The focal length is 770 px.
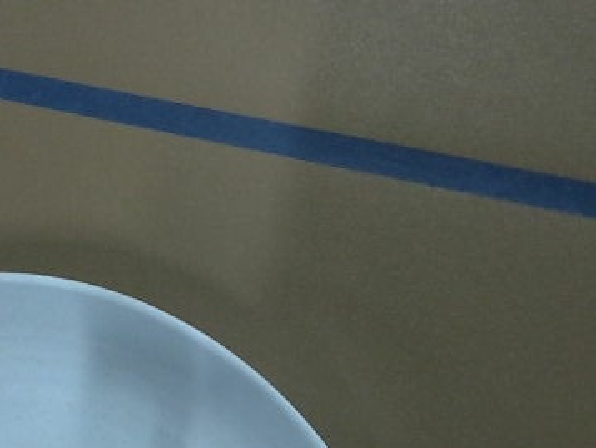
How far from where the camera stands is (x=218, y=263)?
23.2 cm

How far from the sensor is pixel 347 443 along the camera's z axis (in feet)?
0.728

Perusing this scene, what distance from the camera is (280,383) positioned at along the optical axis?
0.740 ft

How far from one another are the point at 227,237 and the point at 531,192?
3.51 inches

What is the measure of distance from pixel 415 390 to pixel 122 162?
0.367 ft

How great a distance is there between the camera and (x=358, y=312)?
8.93 inches

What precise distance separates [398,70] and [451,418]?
0.103 metres

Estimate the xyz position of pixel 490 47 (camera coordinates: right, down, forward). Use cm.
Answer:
(5.6, -5.2, 23.7)

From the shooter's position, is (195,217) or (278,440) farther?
(195,217)

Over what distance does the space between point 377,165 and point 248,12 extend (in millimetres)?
63

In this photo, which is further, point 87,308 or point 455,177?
point 455,177

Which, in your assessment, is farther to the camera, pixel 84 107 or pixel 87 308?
pixel 84 107

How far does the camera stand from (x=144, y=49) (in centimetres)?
24.3

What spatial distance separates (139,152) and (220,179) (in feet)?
0.089

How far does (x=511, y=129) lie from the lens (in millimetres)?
232

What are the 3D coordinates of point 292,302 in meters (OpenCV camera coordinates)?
(-0.002, 0.023, 0.229)

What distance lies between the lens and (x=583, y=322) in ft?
0.731

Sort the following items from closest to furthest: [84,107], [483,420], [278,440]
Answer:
1. [278,440]
2. [483,420]
3. [84,107]

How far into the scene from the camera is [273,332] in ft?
0.747

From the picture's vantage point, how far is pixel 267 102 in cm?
23.8

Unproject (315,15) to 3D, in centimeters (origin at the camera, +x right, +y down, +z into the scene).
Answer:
(0.5, -6.3, 24.1)

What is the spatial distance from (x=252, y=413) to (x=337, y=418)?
3.4 cm

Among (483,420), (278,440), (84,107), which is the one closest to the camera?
(278,440)
